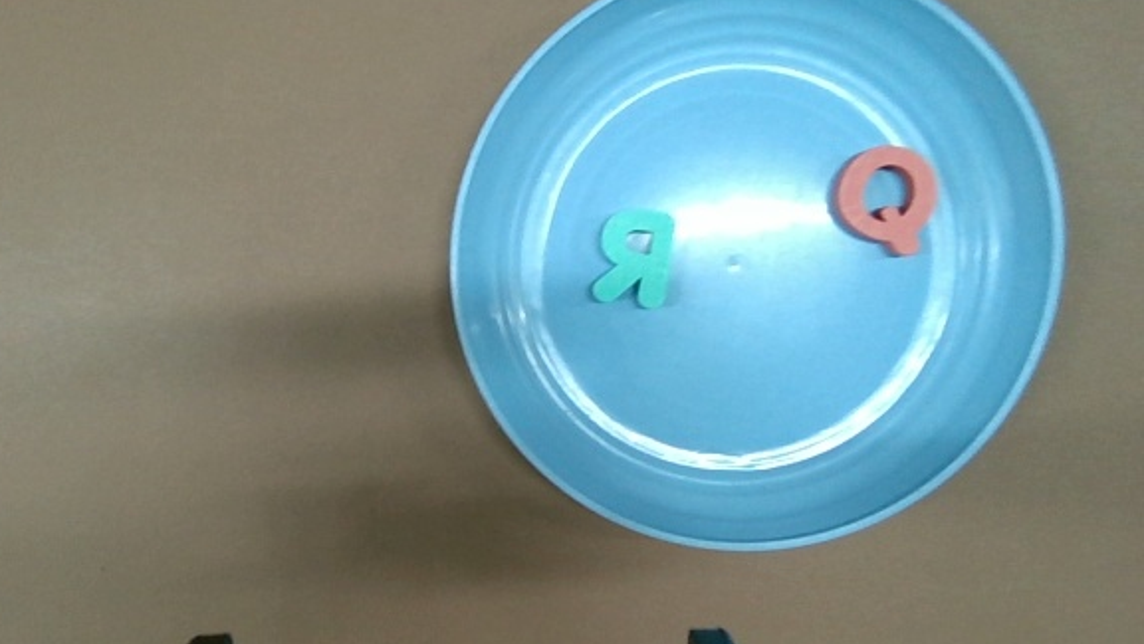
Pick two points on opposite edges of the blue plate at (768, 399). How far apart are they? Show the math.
Physical size ≈ 19.5 cm
Edges: (451, 251), (1063, 251)
Size in the image = 1063 - 451 = 612 px
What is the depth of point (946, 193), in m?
0.257
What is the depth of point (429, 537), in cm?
30.4
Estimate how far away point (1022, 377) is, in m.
0.243
